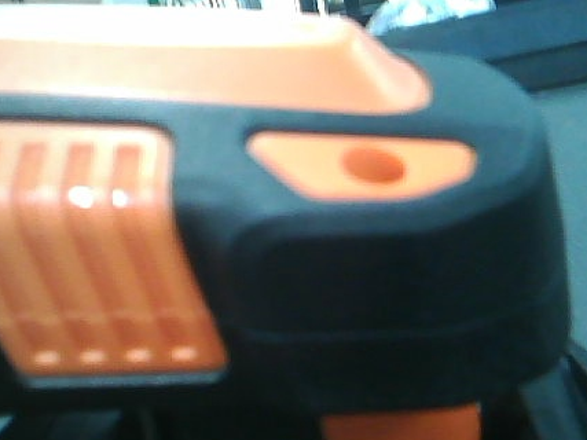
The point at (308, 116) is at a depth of 6.3 centimetres.
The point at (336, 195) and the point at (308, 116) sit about 1.1 centimetres from each other.
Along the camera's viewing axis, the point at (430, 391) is 6.1 centimetres out.
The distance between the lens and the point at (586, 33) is 65.1 centimetres.
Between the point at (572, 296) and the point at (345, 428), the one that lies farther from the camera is the point at (572, 296).
